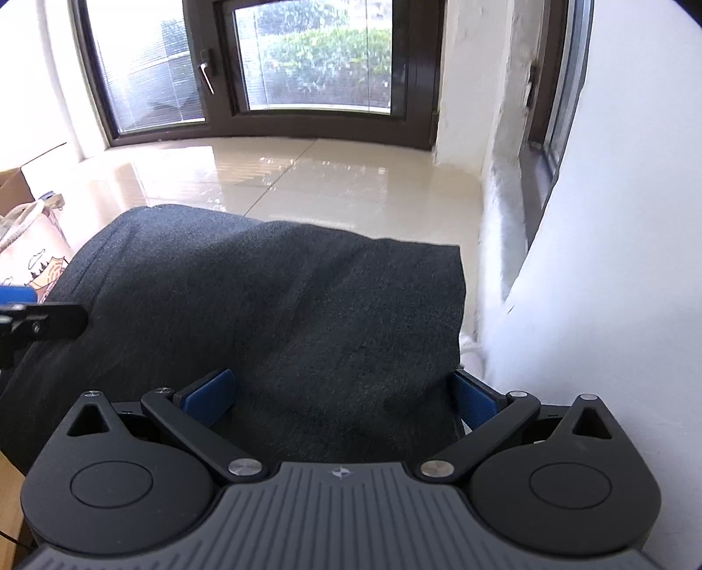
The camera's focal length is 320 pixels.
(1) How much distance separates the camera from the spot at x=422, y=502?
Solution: 1.8 inches
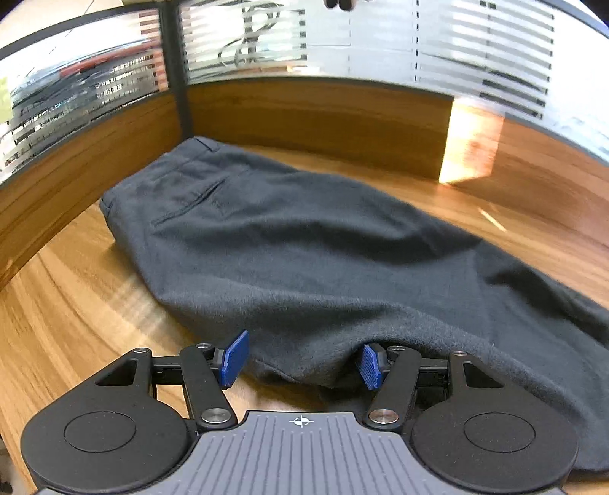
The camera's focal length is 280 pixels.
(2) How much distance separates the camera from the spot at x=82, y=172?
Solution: 13.8 inches
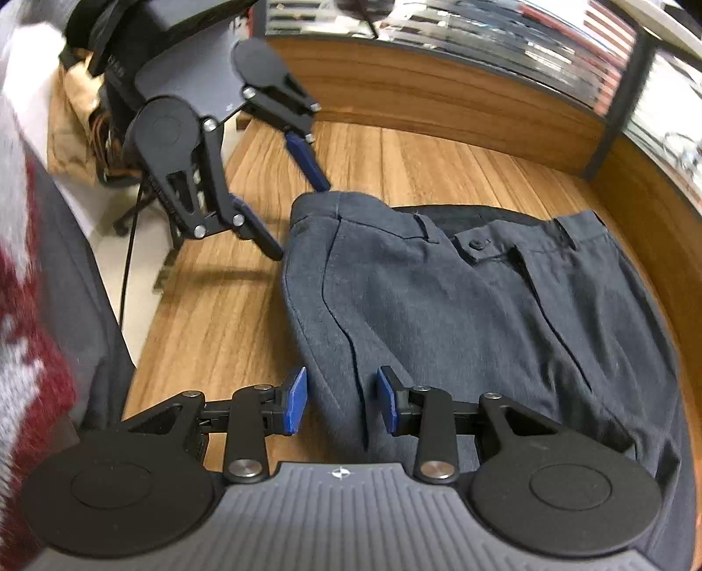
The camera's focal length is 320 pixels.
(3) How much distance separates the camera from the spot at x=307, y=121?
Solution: 7.7 inches
